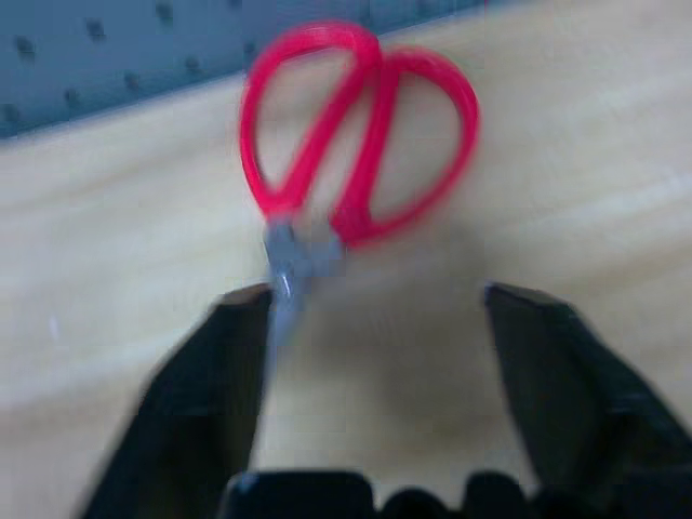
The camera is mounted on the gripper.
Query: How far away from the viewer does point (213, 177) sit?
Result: about 17.3 cm
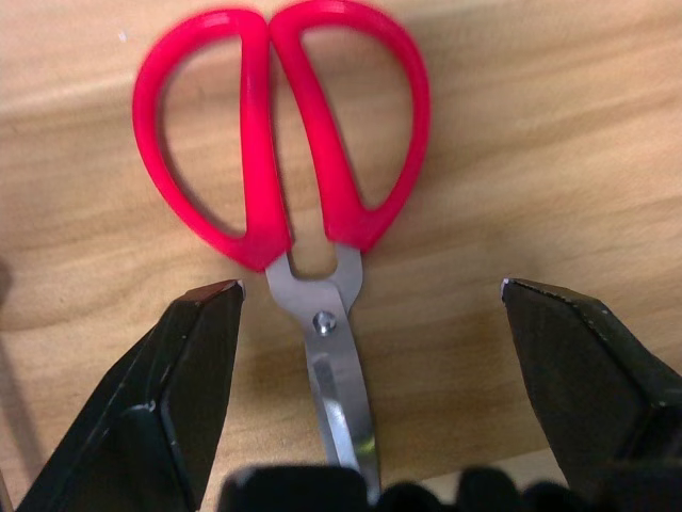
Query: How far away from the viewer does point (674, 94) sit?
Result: about 12.8 cm
